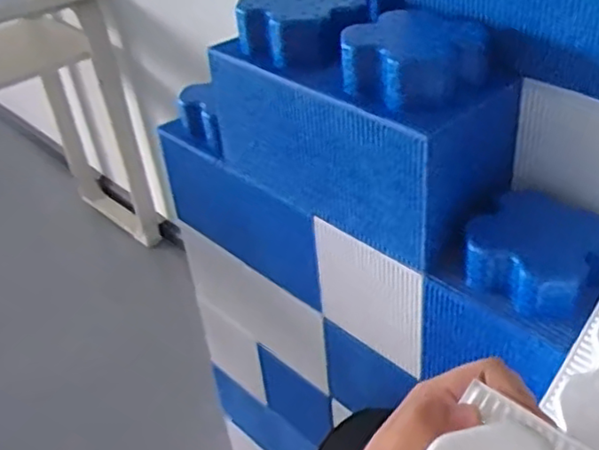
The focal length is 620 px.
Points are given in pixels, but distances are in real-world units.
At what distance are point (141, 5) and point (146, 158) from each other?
0.477 metres

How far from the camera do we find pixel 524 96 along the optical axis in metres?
0.580

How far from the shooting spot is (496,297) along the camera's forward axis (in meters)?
0.542

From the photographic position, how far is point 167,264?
1920mm

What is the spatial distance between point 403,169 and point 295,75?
6.84 inches

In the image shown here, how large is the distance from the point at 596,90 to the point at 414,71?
17.0cm

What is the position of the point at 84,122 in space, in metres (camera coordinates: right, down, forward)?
(-0.600, -0.300, 1.900)

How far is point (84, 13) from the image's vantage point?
4.699ft

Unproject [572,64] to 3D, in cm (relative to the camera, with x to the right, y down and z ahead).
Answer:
(24.7, -14.6, 52.2)

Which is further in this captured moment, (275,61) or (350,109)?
(275,61)

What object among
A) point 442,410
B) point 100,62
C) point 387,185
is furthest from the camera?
point 100,62

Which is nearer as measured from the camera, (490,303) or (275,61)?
(490,303)

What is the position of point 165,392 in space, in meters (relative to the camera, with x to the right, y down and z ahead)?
(-0.325, 0.417, 1.713)

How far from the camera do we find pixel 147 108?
1.703m

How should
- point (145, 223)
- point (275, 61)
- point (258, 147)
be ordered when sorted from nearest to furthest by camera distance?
1. point (275, 61)
2. point (258, 147)
3. point (145, 223)

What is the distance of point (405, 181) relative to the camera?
545 mm

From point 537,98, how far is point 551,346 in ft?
0.775

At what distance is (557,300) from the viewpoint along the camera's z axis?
50.2cm

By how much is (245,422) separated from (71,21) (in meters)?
1.052

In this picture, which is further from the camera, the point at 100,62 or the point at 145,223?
the point at 145,223

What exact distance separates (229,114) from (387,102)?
237 mm

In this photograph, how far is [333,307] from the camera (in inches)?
29.07

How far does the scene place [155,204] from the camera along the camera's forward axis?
1.896 metres
